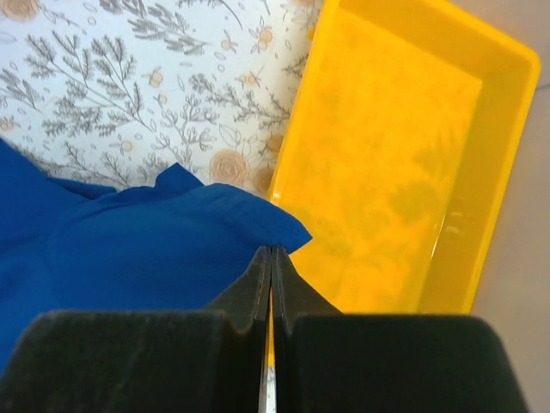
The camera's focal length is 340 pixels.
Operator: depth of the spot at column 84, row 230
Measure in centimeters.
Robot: ~28 cm.
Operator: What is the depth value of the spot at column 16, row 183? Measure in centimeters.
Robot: ~28 cm.
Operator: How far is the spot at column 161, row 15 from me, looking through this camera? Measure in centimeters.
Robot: ~31 cm.
